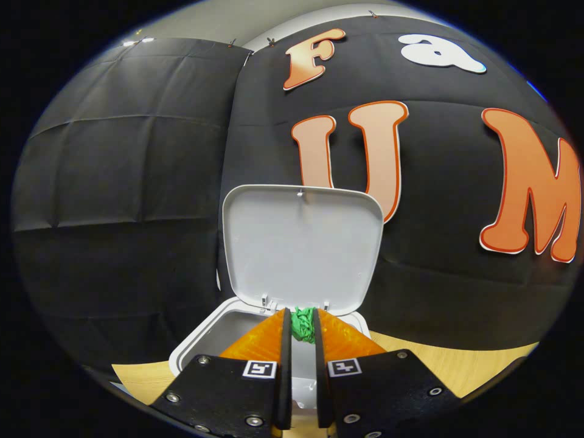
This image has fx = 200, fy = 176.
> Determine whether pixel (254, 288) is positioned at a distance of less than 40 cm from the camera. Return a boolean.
True
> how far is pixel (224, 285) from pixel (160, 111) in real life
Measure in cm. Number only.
76.8
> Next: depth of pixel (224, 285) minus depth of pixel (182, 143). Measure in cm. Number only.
14.1
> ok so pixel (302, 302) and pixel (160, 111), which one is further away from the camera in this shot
pixel (160, 111)
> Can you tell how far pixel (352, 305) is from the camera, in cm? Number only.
23.8
